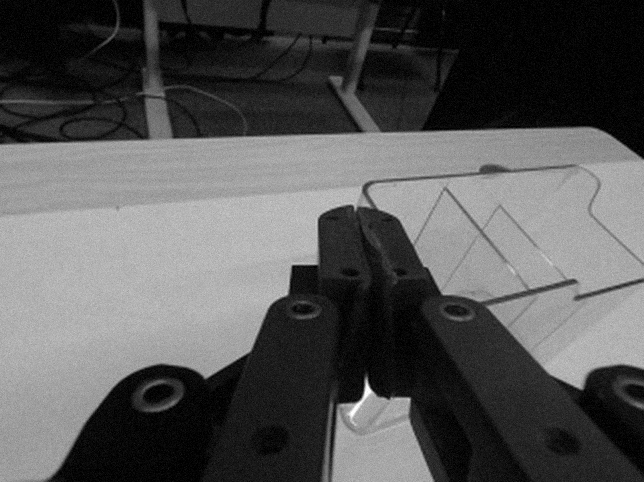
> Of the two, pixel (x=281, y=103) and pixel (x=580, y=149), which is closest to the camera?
pixel (x=580, y=149)
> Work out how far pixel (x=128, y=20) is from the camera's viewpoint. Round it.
about 1.7 metres
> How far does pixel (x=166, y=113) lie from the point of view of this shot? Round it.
about 1.4 metres
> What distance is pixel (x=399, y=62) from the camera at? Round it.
about 2.2 metres
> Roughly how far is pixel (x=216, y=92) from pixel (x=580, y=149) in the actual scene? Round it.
about 1.4 metres
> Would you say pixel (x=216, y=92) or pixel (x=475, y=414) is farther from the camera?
pixel (x=216, y=92)
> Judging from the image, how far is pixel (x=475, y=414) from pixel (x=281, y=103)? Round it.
about 1.7 metres
